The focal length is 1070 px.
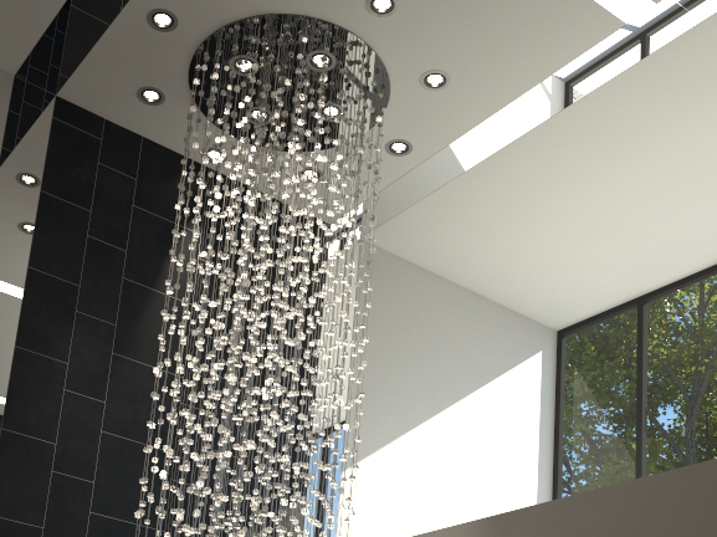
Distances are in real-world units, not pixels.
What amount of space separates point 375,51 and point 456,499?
3519 millimetres

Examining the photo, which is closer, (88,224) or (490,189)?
(88,224)

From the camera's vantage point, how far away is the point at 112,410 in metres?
6.99

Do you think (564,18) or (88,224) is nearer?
(564,18)

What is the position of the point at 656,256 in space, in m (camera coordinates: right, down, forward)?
(2.33, -0.05, 9.02)

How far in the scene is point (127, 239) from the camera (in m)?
7.57

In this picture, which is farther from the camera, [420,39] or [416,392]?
[416,392]

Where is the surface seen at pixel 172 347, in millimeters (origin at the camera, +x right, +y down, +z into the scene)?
(-1284, 523, 7478)

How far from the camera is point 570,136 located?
25.5 ft

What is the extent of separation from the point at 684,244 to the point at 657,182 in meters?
0.88

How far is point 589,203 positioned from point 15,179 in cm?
410

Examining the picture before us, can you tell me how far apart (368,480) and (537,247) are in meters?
2.31

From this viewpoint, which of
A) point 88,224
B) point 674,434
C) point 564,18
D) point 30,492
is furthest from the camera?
point 674,434

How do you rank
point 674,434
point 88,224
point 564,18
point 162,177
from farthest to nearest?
point 674,434
point 162,177
point 88,224
point 564,18

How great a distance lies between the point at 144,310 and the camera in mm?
7451

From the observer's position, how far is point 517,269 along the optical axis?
9.28 m

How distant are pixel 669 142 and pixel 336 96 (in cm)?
223

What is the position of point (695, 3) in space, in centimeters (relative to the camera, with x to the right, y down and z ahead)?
(183, -138, 674)

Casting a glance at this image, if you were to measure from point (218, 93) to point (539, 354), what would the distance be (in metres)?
3.97

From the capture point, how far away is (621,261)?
29.9 ft

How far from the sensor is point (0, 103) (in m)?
7.34

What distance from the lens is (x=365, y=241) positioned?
29.6 feet

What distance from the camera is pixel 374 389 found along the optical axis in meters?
8.53
